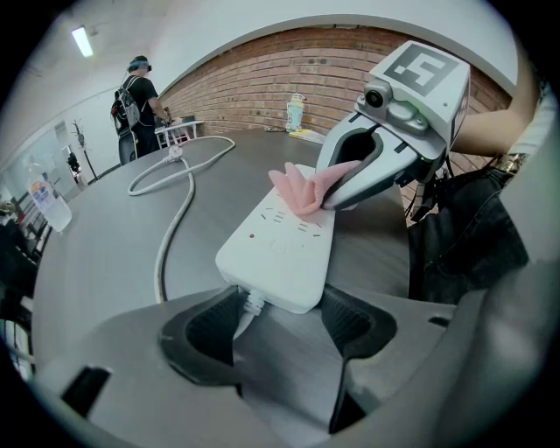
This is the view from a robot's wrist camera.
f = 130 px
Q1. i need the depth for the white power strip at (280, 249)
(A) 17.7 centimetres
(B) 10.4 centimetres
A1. B

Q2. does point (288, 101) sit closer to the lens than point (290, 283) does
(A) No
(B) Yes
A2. A

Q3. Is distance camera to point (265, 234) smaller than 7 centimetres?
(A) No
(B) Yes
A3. A

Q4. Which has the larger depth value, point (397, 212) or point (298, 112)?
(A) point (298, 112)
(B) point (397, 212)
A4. A

